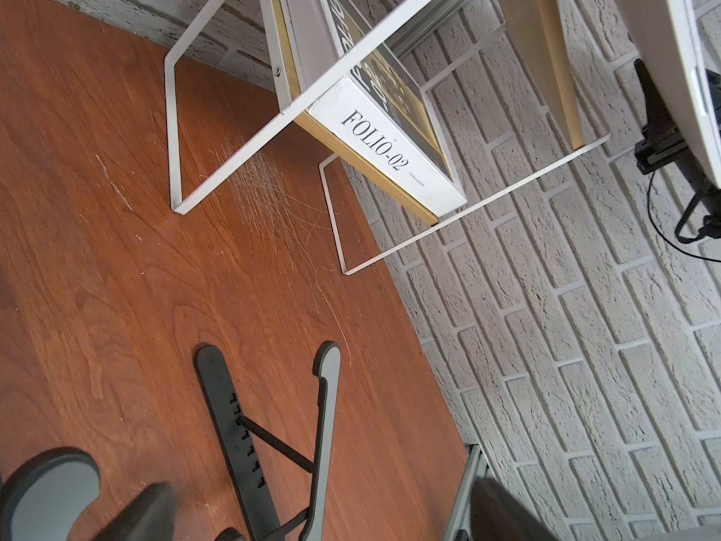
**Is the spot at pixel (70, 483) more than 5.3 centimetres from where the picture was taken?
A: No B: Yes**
B

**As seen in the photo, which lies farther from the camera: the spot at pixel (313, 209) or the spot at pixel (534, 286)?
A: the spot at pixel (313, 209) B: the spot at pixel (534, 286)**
B

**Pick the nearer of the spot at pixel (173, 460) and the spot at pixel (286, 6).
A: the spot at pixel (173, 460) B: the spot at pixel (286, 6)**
A

